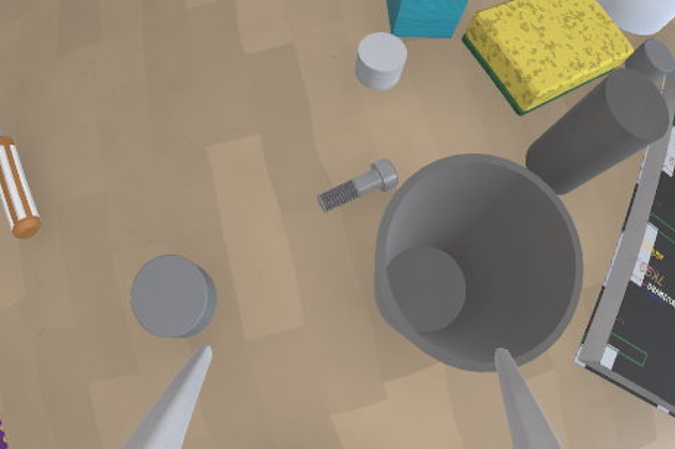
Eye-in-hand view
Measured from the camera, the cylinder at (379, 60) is 0.22 metres away.
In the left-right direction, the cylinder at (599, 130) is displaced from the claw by 0.10 metres to the right.
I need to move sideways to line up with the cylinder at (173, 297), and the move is 0.08 metres to the left.
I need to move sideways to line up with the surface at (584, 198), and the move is 0.12 metres to the right.
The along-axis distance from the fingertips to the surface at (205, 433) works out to 0.04 metres.
